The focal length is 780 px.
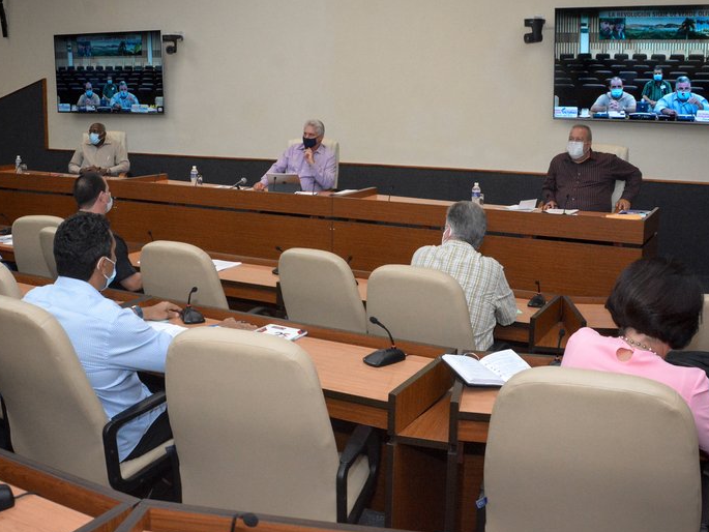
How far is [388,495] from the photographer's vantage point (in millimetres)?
2468

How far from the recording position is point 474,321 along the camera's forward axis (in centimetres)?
357

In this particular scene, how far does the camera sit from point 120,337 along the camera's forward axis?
2583mm

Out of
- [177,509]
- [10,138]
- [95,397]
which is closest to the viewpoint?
[177,509]

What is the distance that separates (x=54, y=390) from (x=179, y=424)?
45 cm

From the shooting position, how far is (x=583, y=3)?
7.16 meters

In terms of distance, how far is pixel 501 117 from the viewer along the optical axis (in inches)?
304

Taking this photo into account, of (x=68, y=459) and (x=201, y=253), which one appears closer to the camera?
(x=68, y=459)

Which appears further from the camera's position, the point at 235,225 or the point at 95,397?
the point at 235,225

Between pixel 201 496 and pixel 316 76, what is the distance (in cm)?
683

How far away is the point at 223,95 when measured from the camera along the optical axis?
9163 millimetres

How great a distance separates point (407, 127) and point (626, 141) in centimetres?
219

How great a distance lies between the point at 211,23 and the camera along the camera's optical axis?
907 centimetres

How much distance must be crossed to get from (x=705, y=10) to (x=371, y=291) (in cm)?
496

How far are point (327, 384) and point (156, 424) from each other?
2.10 feet

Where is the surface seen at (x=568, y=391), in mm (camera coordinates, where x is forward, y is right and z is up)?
(1836, 500, -293)

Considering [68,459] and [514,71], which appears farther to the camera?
[514,71]

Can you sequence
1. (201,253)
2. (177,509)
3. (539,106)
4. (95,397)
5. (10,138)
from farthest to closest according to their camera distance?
(10,138), (539,106), (201,253), (95,397), (177,509)

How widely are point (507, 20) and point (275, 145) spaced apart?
9.67 ft

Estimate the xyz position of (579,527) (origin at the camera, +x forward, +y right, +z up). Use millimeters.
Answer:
(1984, 565, -658)

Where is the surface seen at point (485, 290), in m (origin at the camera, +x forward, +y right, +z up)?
(3.55, 0.60, -0.11)

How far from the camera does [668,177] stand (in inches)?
281

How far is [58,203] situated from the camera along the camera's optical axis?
24.5 ft
